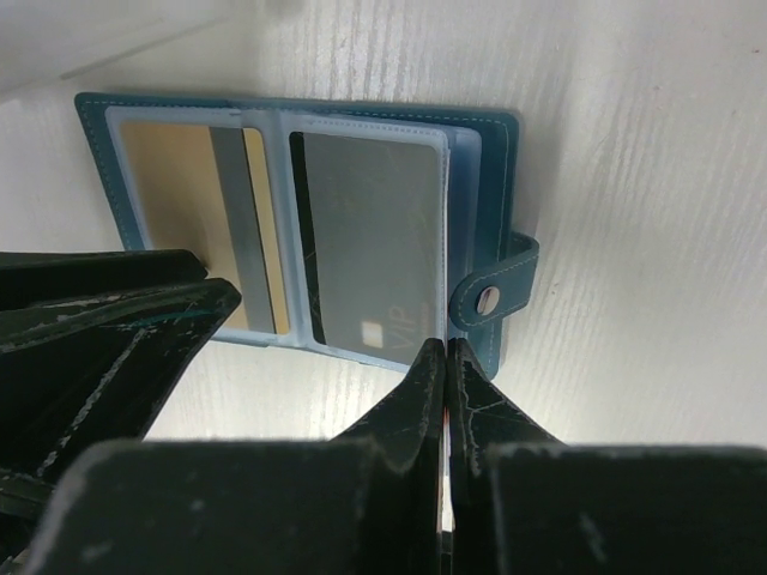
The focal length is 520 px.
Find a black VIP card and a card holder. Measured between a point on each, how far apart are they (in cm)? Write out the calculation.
Black VIP card: pixel (367, 180), depth ≈ 17.5 cm
Card holder: pixel (332, 200), depth ≈ 18.1 cm
Gap in the image plane ≈ 1.4 cm
Depth gap = 18.1 − 17.5 = 0.6 cm
Total distance = √(gap in the image plane² + depth gap²) = √(1.4² + 0.6²) = 1.5 cm
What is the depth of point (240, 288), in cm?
20.9
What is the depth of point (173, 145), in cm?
18.4
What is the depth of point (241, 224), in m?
0.194
